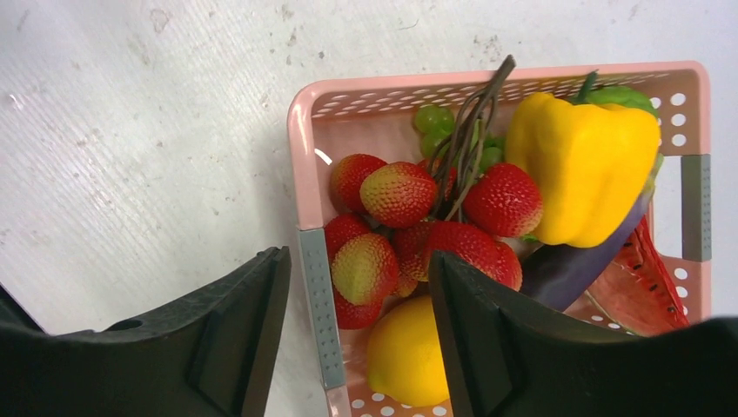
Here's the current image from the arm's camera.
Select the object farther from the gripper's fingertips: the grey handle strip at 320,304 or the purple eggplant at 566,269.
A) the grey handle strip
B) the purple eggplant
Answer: B
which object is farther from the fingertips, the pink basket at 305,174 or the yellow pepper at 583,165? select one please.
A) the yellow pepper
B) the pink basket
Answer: A
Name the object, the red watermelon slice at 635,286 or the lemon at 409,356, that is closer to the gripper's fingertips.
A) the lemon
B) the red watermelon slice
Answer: A
